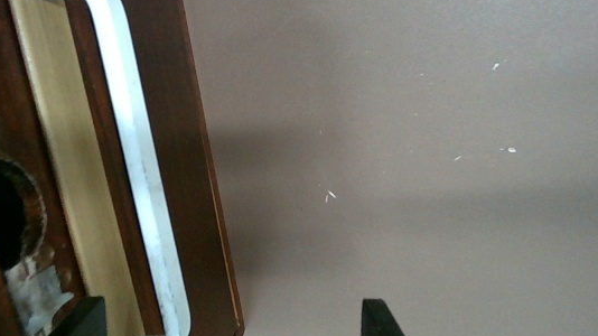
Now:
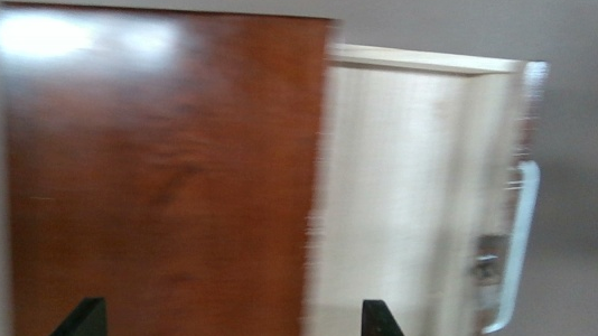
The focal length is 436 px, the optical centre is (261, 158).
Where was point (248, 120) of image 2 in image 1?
out of view
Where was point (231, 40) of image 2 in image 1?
out of view
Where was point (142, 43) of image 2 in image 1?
out of view
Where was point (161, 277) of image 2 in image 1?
out of view
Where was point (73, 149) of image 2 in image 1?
out of view
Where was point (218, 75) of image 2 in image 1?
out of view
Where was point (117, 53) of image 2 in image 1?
out of view
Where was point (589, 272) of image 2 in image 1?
out of view
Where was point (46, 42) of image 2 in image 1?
out of view
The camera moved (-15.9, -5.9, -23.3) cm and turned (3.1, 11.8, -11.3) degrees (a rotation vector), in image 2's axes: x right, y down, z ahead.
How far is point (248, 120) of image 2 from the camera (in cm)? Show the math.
In image 1: out of view, so can't triangulate
Depth by eye ≈ 32.4 cm
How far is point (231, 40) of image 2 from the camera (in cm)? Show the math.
In image 1: out of view, so can't triangulate
Depth by eye ≈ 31.5 cm
